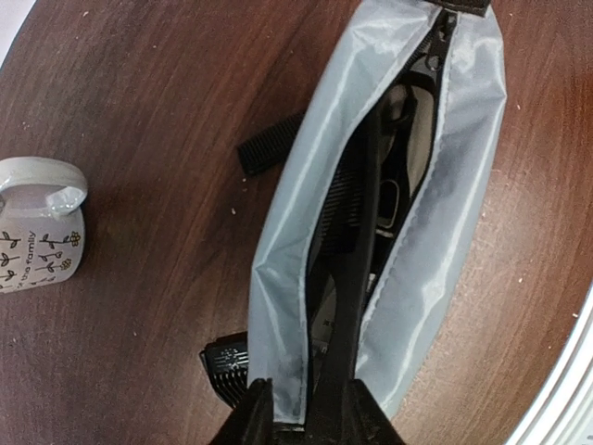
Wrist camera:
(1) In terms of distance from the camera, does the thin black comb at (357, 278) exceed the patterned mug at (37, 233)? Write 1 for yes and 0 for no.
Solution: 0
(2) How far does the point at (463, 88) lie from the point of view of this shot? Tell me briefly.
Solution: Approximately 103 mm.
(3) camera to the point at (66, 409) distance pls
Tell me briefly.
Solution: 232 mm, roughly.
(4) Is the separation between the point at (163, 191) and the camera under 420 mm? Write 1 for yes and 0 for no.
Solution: 1
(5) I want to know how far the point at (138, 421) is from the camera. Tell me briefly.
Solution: About 219 mm from the camera.
